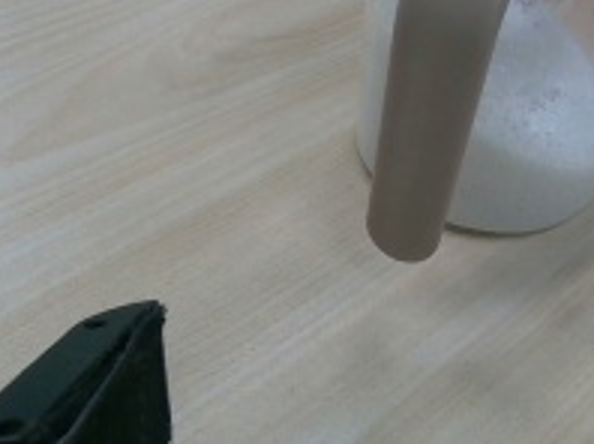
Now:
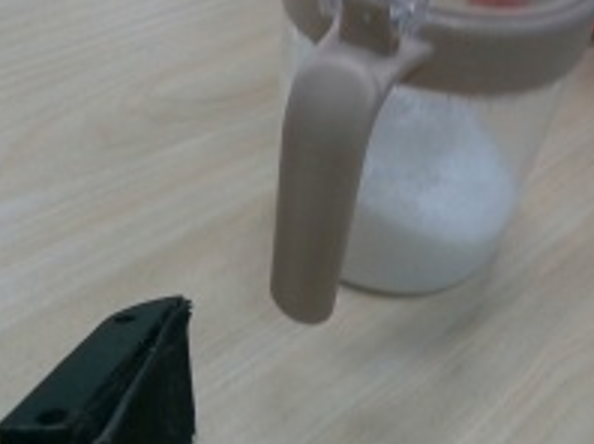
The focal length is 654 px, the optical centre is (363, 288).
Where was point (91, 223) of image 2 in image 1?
[162, 165]
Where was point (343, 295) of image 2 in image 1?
[444, 231]
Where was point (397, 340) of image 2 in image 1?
[500, 283]
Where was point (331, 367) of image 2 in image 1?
[430, 313]
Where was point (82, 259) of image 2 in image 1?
[154, 202]
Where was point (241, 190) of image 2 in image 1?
[318, 128]
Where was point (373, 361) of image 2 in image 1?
[476, 306]
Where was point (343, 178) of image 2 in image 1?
[466, 78]
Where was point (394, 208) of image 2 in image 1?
[502, 130]
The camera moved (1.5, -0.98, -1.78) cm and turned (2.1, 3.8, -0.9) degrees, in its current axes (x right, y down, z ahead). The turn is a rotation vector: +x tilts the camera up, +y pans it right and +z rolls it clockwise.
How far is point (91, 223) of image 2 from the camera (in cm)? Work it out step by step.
Match in image 1: (162, 165)
Lens distortion: small
Without the rotation = (162, 165) rotated by (-2.1, -3.8, 0.9) degrees = (117, 184)
Shift in y = 184 − 223 = -39 px
Pixels from centre = 184 − 288 = -104 px
Depth = (focal length × move down − pixels from centre × move ahead) ÷ shift = (654 × (-0.98) − (-104) × (-1.78)) ÷ (-39) = (-640.92 − 185.12) ÷ (-39) = -826.04 ÷ (-39) = 21.2 cm
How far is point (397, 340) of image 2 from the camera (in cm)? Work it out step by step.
Match in image 1: (500, 283)
Lens distortion: small
Without the rotation = (500, 283) rotated by (-2.1, -3.8, 0.9) degrees = (455, 309)
Shift in x = 455 − 397 = 58 px
Pixels from centre = 455 − 363 = 92 px
Depth = (focal length × move right − pixels from centre × move ahead) ÷ shift = (654 × 1.5 − 92 × (-1.78)) ÷ 58 = (981 − (-163.76)) ÷ 58 = 1144.76 ÷ 58 = 19.7 cm
